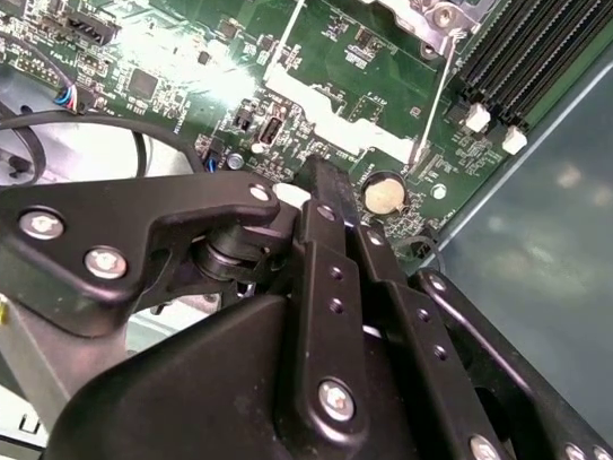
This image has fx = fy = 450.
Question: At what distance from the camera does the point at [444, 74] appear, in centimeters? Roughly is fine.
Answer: 19 centimeters

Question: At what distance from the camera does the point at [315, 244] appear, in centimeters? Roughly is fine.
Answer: 11 centimeters

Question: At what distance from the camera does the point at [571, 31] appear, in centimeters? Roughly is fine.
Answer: 18 centimeters

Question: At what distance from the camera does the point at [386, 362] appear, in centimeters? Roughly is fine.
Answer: 9 centimeters

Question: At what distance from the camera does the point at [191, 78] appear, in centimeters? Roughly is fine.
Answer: 19 centimeters

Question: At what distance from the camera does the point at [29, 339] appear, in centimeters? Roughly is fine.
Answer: 7 centimeters

